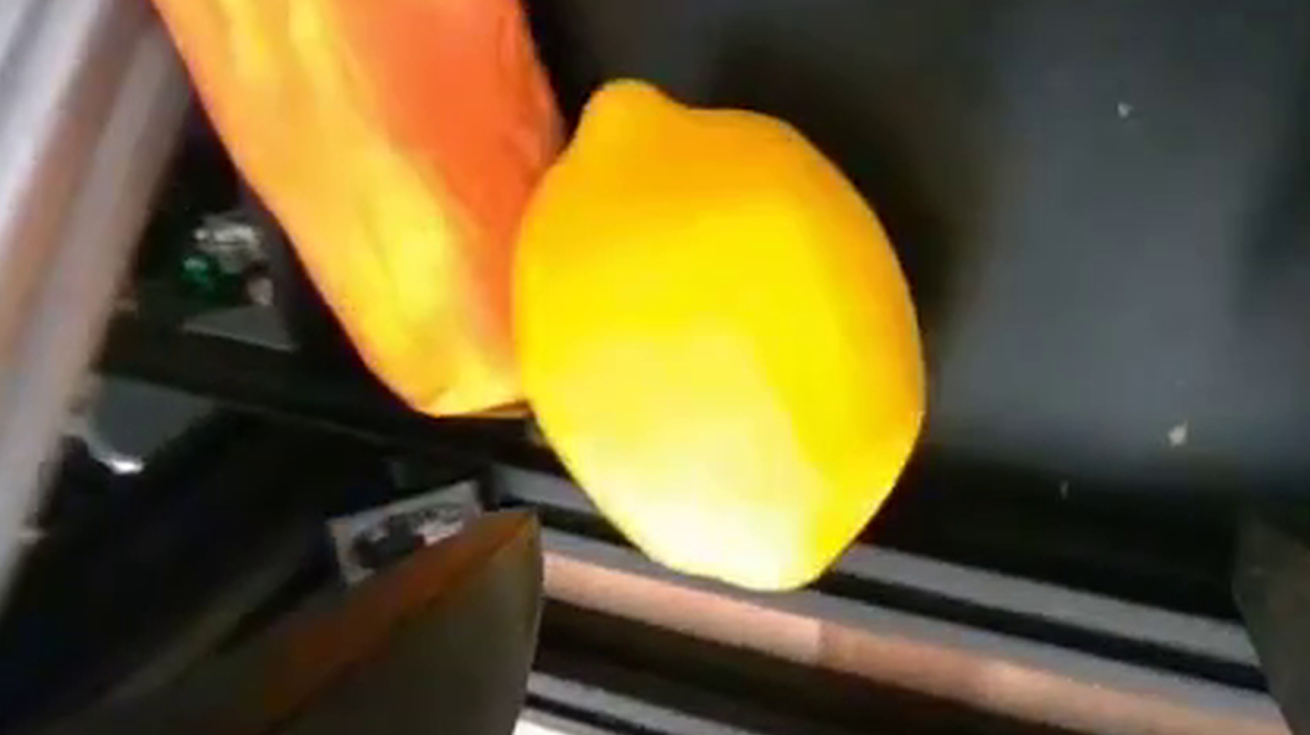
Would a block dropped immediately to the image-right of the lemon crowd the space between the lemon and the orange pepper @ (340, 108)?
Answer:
no
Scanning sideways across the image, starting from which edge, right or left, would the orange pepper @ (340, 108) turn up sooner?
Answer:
left
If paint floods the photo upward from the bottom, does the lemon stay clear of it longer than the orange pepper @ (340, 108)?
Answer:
no
